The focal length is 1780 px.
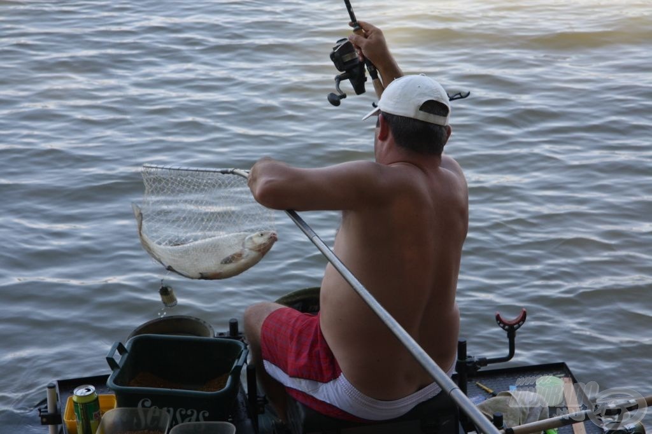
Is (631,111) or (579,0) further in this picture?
(579,0)

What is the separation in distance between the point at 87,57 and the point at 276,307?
11518 millimetres

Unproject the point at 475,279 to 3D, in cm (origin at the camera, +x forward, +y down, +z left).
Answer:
(1060, 37, -89)

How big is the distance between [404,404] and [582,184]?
7.45 metres

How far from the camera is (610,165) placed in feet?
44.2

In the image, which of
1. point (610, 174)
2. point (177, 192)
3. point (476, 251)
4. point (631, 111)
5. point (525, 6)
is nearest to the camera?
point (177, 192)

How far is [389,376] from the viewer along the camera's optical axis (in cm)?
553

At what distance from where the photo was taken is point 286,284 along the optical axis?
409 inches

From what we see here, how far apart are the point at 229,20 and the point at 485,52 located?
321cm

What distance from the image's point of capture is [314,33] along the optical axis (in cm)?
1941

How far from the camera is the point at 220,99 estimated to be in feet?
51.3

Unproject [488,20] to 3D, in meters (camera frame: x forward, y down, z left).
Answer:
(20.91, -2.31, -1.90)

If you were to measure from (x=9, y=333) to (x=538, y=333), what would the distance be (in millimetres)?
2833

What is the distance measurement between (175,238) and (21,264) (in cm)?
275

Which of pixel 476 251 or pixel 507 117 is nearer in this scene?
pixel 476 251

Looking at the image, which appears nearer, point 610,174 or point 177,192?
point 177,192

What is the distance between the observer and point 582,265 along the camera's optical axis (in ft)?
35.6

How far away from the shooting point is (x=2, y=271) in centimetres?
1036

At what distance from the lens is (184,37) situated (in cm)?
1875

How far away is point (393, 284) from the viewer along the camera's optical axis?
539cm

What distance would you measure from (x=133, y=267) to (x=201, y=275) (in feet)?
12.2

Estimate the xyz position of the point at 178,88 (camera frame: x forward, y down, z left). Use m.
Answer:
(16.20, -1.17, 1.34)

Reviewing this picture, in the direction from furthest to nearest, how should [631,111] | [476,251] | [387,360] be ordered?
[631,111] > [476,251] > [387,360]
